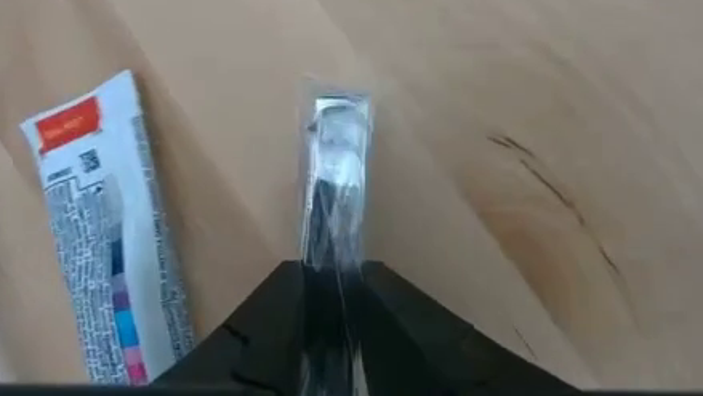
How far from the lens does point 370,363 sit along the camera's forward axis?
0.303ft

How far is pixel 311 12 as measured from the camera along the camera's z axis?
10.8 centimetres

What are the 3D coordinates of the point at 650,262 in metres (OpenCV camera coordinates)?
(0.053, 0.011, 0.100)

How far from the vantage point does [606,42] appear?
97 millimetres

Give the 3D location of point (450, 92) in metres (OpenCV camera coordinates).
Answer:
(0.019, -0.021, 0.104)

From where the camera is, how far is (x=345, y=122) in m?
0.106

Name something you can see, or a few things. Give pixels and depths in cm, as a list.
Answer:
- thin shiny packet (333, 206): 10.5 cm
- white tube (96, 222): 11.6 cm

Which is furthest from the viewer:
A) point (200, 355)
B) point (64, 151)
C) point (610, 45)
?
point (64, 151)

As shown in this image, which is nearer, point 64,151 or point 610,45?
point 610,45

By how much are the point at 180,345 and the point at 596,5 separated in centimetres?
10.9

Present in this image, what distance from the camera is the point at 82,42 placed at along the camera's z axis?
12.2 centimetres

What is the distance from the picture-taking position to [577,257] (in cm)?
10.2

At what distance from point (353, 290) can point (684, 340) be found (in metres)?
0.060

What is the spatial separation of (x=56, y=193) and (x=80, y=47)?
0.037 m

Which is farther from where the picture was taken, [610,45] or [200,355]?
[610,45]

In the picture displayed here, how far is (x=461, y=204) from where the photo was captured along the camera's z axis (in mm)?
106

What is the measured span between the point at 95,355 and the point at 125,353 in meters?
0.010

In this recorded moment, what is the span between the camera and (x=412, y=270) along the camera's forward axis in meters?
0.110
